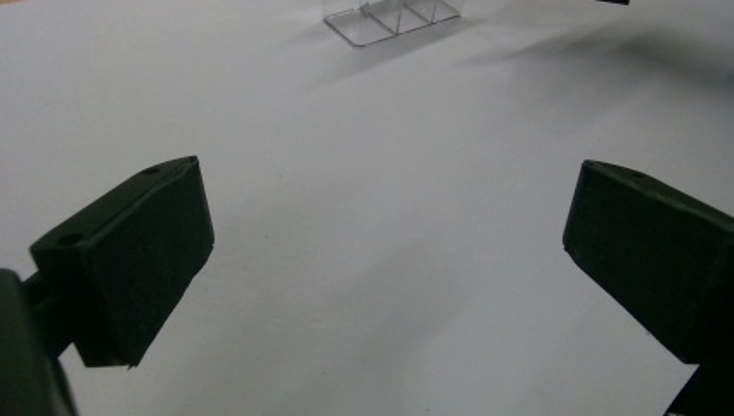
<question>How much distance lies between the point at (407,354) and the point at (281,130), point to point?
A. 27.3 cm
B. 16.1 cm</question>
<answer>B</answer>
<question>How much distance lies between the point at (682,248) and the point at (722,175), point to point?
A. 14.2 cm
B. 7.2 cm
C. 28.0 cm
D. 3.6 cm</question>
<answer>C</answer>
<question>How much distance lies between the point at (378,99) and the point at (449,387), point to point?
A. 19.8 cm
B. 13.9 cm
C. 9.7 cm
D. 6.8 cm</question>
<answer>A</answer>
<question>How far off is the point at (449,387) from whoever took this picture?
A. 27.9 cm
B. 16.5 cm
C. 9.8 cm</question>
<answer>B</answer>
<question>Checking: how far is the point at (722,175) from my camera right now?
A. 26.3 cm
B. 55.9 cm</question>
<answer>A</answer>
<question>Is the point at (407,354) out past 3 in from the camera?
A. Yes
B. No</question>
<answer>A</answer>
